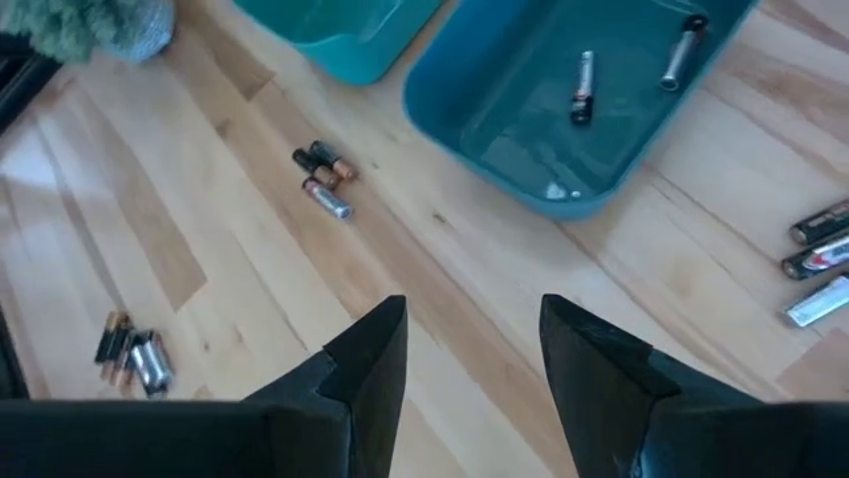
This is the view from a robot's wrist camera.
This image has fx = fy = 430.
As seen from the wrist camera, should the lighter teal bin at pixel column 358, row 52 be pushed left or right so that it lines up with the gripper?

right

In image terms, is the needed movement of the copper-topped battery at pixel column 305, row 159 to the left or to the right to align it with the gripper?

right

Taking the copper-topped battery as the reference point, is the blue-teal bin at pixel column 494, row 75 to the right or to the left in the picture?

right

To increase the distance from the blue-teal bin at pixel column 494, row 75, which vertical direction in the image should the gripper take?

down

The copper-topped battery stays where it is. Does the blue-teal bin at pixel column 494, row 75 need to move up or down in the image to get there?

down

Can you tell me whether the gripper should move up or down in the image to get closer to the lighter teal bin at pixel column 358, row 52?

up

